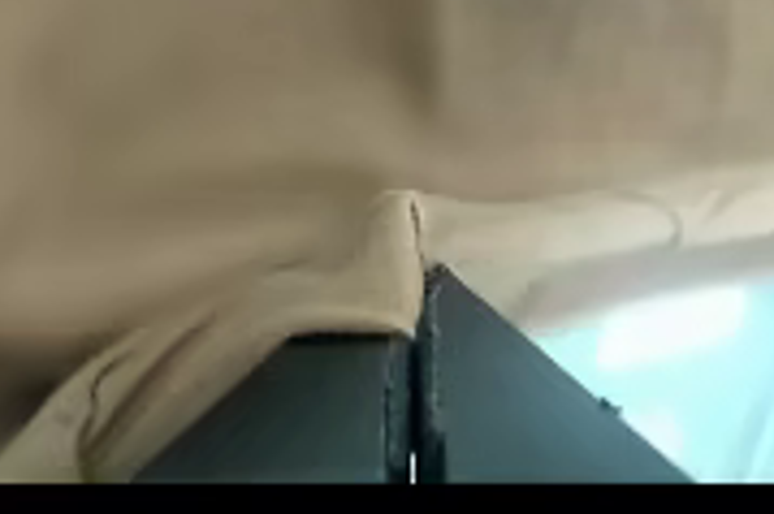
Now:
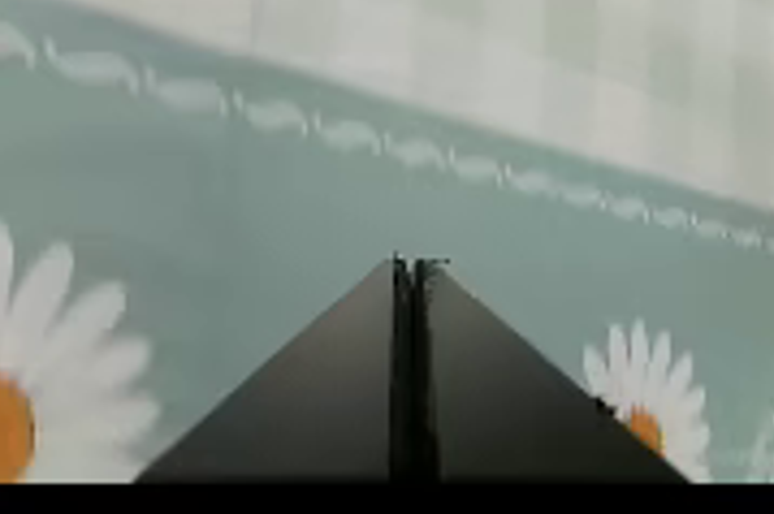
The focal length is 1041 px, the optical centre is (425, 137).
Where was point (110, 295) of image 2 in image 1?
out of view
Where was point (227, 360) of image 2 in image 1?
out of view
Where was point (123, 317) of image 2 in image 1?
out of view
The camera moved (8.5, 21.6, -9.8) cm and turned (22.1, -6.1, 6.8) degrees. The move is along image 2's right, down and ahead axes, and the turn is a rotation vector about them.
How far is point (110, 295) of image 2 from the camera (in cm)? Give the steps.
Same point in image 1: out of view, so can't triangulate
Estimated depth ≈ 33.3 cm
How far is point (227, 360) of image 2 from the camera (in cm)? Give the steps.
Same point in image 1: out of view, so can't triangulate
Estimated depth ≈ 35.8 cm
